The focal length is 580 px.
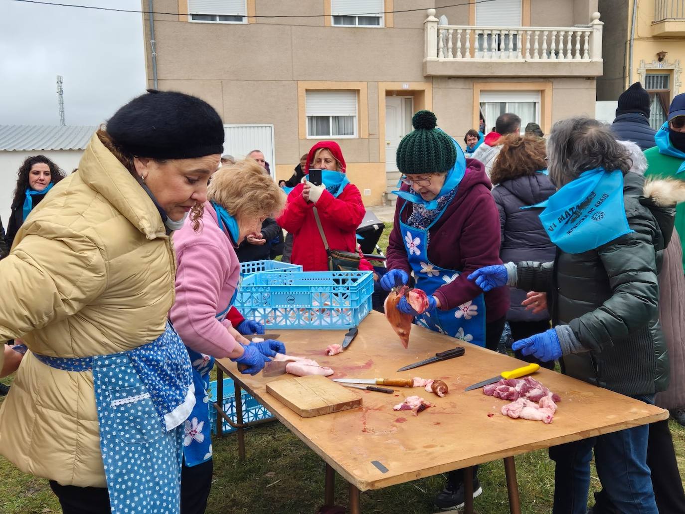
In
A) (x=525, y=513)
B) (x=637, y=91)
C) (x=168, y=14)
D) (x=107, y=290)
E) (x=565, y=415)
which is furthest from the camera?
(x=168, y=14)

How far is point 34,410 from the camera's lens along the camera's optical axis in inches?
61.6

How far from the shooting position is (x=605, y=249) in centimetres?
209

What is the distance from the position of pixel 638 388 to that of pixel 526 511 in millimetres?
1304

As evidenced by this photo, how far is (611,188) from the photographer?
2102 mm

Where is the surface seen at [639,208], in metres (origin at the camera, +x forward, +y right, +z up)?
(2.12, 1.09, 0.18)

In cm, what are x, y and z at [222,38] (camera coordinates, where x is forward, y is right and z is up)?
(1522, -317, 578)

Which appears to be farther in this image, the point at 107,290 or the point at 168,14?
the point at 168,14

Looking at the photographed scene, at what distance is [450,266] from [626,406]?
4.04ft

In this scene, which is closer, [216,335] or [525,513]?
[216,335]

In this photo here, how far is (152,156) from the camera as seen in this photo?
1529mm

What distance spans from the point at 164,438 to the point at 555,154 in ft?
5.80

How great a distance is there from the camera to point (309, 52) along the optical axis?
15.8m

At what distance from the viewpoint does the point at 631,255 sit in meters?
2.05

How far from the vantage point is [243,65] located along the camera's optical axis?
15414 millimetres

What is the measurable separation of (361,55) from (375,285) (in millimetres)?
12707

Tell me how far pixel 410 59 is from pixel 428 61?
0.52 meters

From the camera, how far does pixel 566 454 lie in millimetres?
2416

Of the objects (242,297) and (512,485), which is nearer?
(512,485)

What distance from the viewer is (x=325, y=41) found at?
15891 mm

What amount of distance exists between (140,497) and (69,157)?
18.3 metres

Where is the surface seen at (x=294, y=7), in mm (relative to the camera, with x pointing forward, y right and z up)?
(15586, -1287, 6739)

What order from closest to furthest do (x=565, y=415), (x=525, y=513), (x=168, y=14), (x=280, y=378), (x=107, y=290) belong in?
(x=107, y=290) < (x=565, y=415) < (x=280, y=378) < (x=525, y=513) < (x=168, y=14)
